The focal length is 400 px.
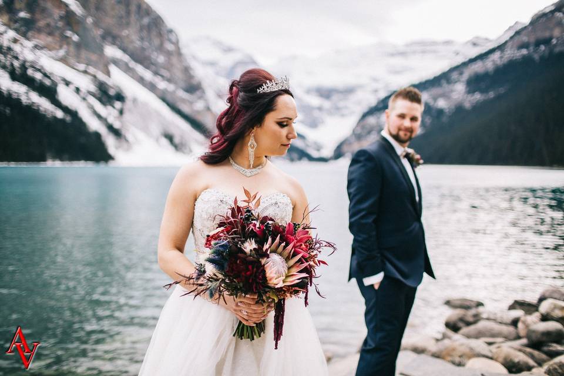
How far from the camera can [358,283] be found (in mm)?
3285

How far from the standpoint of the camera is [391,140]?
11.1 feet

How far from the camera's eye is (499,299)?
9.20 meters

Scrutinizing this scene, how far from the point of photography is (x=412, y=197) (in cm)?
325

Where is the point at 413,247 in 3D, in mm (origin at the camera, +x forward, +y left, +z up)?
(3238, -1073, -481)

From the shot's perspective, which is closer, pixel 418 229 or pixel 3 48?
pixel 418 229

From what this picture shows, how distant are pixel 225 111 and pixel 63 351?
666 cm

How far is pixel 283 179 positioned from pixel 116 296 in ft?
28.9

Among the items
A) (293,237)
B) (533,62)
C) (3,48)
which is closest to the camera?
(293,237)

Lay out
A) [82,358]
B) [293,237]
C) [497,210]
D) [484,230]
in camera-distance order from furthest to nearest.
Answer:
1. [497,210]
2. [484,230]
3. [82,358]
4. [293,237]

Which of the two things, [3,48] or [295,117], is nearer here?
[295,117]

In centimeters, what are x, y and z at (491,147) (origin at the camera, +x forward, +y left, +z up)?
(3944, -2076, 399)

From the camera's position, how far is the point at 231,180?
2.51m

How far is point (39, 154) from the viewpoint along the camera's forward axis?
77812mm

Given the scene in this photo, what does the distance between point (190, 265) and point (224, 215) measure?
0.35 metres

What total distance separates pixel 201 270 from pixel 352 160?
6.05ft

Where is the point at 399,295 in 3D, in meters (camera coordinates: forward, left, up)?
(3.12, -0.92, -0.84)

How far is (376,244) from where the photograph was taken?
312 cm

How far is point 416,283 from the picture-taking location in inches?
124

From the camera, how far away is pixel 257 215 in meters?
2.03

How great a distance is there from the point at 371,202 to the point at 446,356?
10.5 feet

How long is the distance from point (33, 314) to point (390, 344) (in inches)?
349

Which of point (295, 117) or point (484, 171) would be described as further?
point (484, 171)
